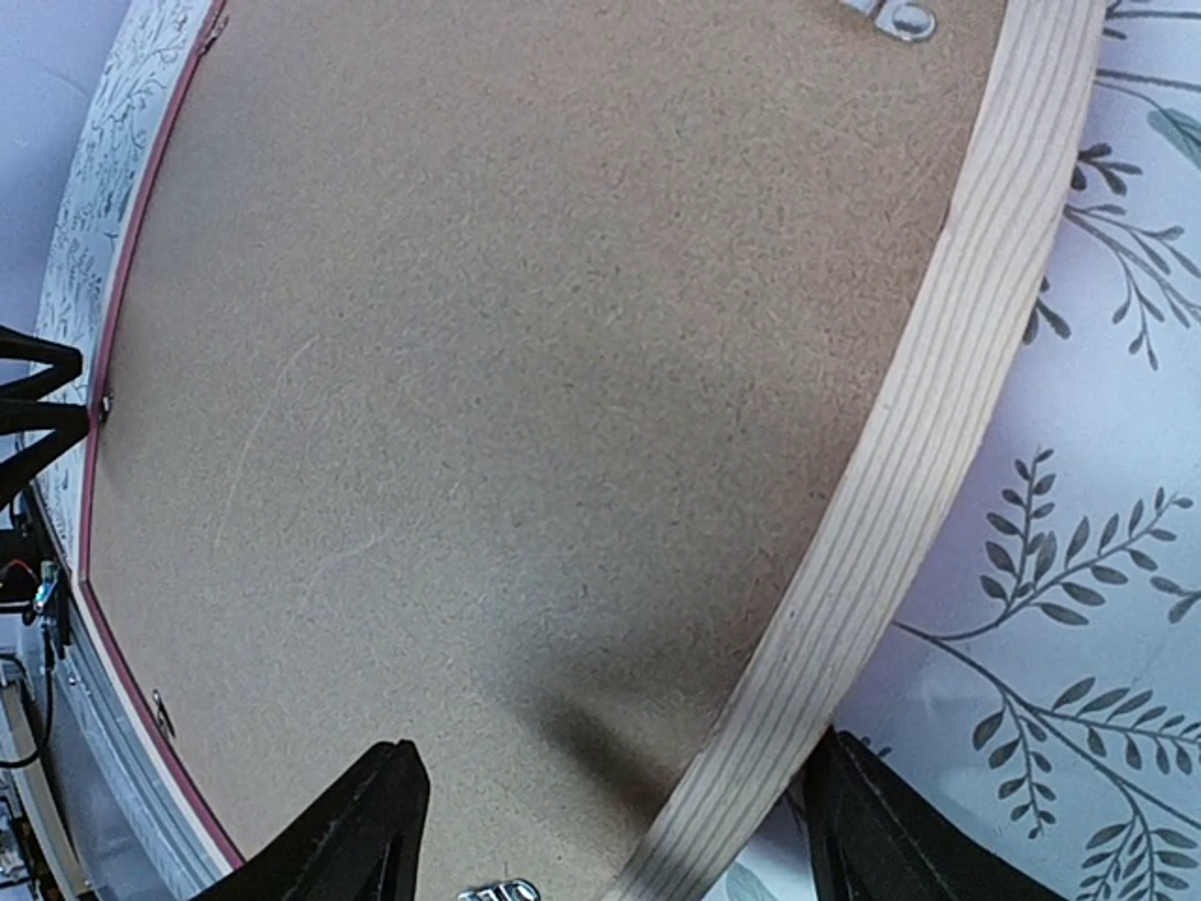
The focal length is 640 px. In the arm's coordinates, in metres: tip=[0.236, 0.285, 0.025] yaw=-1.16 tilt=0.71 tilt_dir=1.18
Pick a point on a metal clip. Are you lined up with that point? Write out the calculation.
Metal clip: pixel (907, 27)
Going straight down, the gripper lands at: (654, 742)
Gap right in the picture ≈ 0.054 m
Gap up in the picture ≈ 0.123 m
Picture right, in the arm's axes = (cos(yaw), sin(yaw)) = (cos(-1.16), sin(-1.16)) = (0.399, -0.917)
Picture up, in the arm's axes = (-sin(yaw), cos(yaw)) = (0.917, 0.399)
Move = gap right · picture right + gap up · picture up = 0.054 · (0.399, -0.917) + 0.123 · (0.917, 0.399) = (0.134, 0.000) m
Goal = tip + move = (0.236, 0.285) + (0.134, 0.000) = (0.370, 0.285) m
Length of the move = √(0.134² + 0.000²) = 0.134 m
Lined up (within 0.02 m)? 0.134 ≥ 0.02, so no
